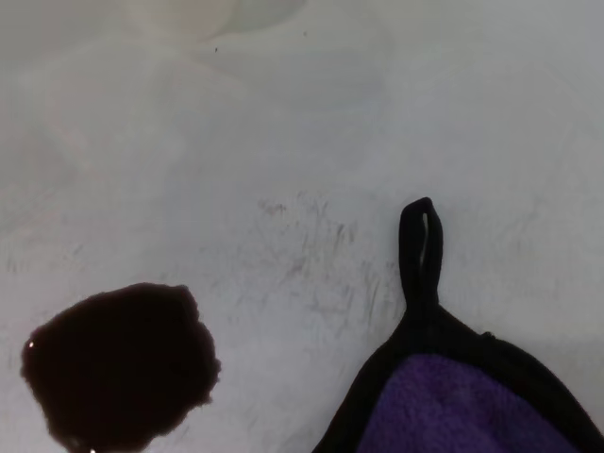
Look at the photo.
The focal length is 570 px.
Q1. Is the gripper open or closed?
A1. Cannot be determined from the photo

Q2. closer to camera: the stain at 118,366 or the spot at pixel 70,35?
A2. stain at 118,366

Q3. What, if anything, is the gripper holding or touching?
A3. The gripper cannot be clearly seen in the photo, and nothing is visibly being held.

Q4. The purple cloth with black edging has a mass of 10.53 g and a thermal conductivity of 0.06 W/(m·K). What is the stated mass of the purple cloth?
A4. The stated mass of the purple cloth is 10.53 g.

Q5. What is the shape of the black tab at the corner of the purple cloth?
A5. It is a narrow, elongated loop.

